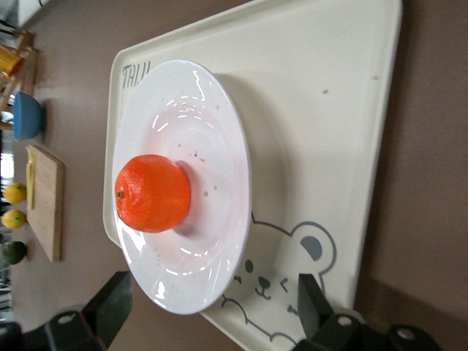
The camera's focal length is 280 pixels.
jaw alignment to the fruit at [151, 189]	left by 5.7 cm, up by 4.1 cm
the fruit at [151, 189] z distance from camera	23.0 cm
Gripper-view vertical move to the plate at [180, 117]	up
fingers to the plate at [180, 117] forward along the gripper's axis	10.9 cm
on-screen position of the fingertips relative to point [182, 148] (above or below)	below
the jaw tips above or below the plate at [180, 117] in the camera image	below
